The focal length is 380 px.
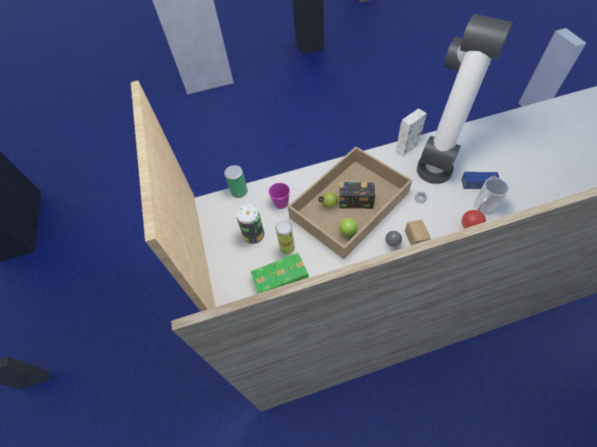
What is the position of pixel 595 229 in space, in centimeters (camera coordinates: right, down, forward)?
(83.9, 1.6, 105.8)

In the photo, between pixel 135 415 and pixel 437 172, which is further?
pixel 135 415

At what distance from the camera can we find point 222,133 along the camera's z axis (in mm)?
2782

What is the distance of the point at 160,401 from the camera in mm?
1792

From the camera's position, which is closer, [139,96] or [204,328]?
[204,328]

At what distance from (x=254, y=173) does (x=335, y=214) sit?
4.187 ft

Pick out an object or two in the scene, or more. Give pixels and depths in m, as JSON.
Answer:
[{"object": "box", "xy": [410, 132], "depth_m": 1.415}, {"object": "can", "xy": [285, 237], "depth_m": 1.208}, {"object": "mug", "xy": [489, 199], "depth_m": 1.274}, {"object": "ball", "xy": [393, 238], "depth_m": 1.249}]

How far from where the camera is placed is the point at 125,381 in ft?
6.077

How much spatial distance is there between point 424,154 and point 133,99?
0.967m

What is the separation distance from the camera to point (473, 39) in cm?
108.7

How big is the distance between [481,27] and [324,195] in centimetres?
69.0

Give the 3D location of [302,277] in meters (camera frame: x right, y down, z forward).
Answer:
(0.012, 0.177, 1.223)

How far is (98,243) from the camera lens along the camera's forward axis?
231.2 cm

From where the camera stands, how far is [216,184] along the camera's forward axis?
2515 mm

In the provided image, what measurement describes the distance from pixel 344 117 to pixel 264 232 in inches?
67.78

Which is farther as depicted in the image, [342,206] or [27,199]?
[27,199]

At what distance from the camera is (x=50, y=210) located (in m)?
2.486

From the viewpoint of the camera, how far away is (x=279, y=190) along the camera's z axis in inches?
55.57
